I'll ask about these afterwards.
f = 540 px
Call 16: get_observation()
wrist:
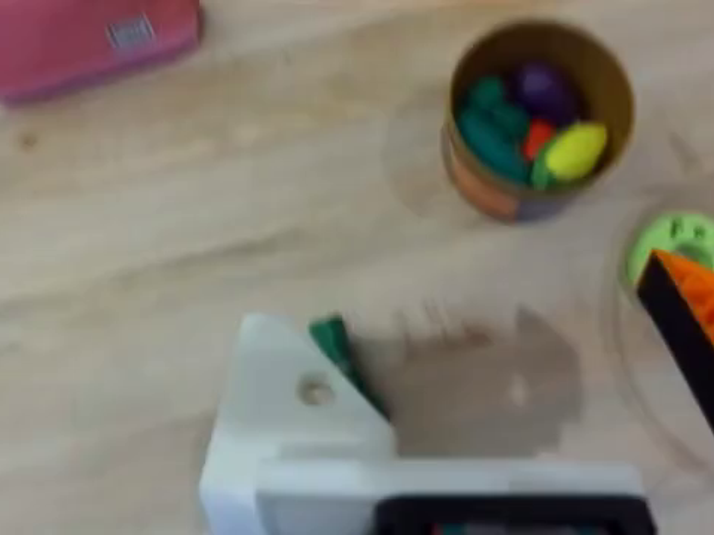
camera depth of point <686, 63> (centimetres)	54
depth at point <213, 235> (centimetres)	52
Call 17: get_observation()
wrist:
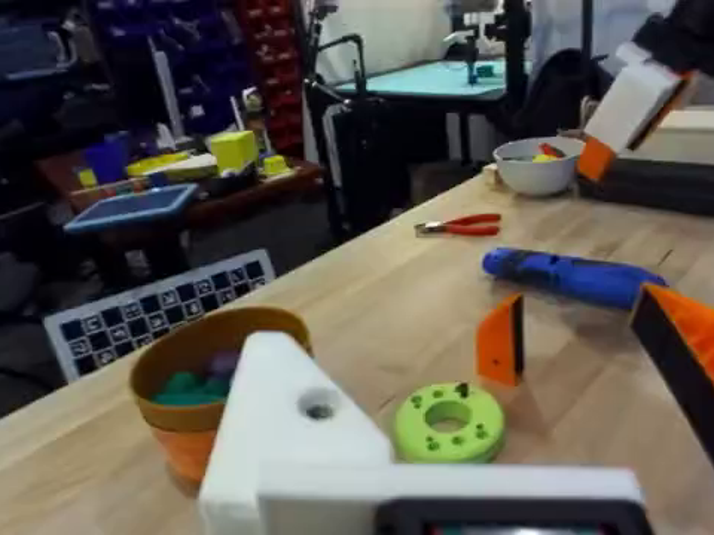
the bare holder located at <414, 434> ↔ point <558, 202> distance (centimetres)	57
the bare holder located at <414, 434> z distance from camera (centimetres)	42
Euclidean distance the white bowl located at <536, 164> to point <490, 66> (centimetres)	191
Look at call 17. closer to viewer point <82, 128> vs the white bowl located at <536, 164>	white bowl located at <536, 164>
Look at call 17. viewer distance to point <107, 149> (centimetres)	213
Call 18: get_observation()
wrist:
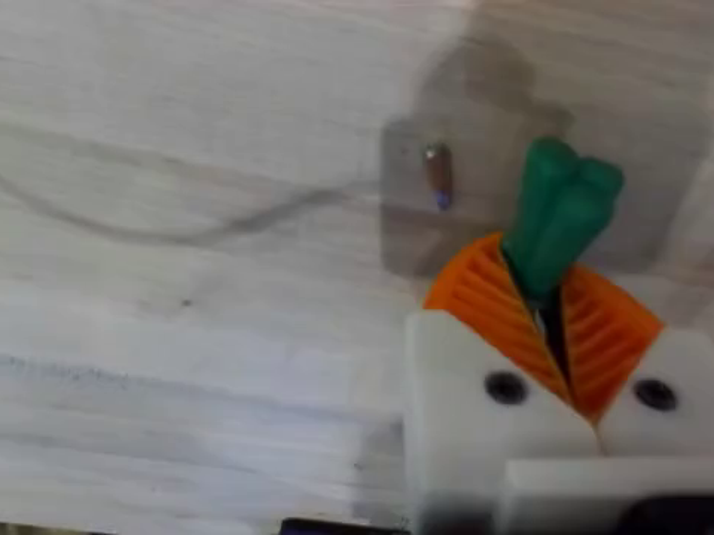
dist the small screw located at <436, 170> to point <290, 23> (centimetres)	6
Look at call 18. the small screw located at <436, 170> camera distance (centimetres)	17
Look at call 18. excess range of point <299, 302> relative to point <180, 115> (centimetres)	5
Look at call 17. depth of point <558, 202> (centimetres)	86
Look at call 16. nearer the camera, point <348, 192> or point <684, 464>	point <684, 464>
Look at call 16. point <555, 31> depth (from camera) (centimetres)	46
